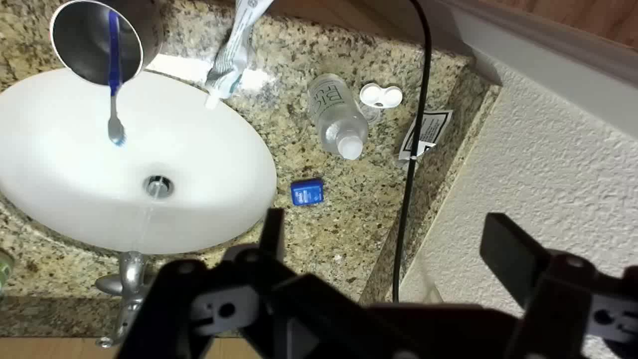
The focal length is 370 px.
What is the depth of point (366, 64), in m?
0.50
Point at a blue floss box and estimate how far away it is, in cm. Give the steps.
Position in the image: (306, 190)
Opposite edges: (291, 195), (322, 190)
Size in the image = sqrt((322 - 291)**2 + (195 - 190)**2) = 31 px
True size ~ 5.0 cm
Depth = focal length * true size / size in the image = 370 * 5.0 / 31 = 59.7 cm
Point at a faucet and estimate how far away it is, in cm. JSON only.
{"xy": [133, 288], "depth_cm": 59.8}
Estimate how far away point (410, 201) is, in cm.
62.4
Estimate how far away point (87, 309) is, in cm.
66.3
